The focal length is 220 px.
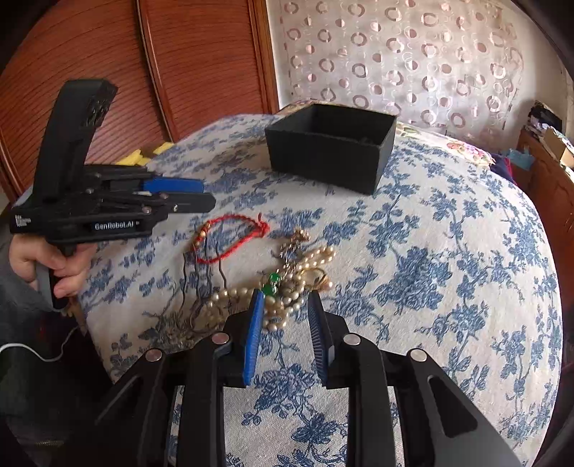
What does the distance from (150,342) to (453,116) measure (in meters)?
2.277

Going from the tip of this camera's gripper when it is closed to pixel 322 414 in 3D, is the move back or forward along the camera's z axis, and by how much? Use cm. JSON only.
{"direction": "back", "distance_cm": 3.3}

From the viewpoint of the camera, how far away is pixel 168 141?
32.77 inches

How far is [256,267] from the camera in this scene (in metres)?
0.171

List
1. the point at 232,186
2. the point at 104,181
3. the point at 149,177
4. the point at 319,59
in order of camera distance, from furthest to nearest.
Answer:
1. the point at 319,59
2. the point at 232,186
3. the point at 149,177
4. the point at 104,181

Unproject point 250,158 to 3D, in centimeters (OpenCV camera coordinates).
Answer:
(-5.0, -11.9, 29.6)

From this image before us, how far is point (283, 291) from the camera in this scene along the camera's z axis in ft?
0.485

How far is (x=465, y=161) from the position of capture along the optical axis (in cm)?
25.5

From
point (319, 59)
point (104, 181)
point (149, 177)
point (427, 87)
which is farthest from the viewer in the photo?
point (319, 59)

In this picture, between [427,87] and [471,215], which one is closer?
[471,215]

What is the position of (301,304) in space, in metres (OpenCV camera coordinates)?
(0.010, 0.042, 0.146)

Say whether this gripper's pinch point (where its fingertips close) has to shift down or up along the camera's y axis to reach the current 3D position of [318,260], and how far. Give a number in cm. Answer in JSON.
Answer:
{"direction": "up", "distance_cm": 2.2}

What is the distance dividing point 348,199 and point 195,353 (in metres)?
0.194

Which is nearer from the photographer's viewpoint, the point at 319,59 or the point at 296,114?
the point at 296,114

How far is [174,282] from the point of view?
0.551 ft

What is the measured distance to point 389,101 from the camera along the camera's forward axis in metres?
1.551

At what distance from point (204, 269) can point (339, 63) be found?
2.215 m

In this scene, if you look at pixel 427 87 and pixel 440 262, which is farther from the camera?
pixel 427 87

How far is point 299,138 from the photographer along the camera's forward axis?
209 millimetres

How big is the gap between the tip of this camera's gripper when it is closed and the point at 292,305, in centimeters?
1.6

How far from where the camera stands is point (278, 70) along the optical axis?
1.818 metres

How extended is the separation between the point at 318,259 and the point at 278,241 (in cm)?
3.9

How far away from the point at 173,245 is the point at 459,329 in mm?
257

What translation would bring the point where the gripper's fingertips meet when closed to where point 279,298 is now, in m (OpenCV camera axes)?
(-0.006, 0.002, 0.018)

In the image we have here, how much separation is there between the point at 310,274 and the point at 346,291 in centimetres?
2.9

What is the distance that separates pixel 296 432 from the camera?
9.0 cm

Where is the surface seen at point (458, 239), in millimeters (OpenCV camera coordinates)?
(164, -3, 164)
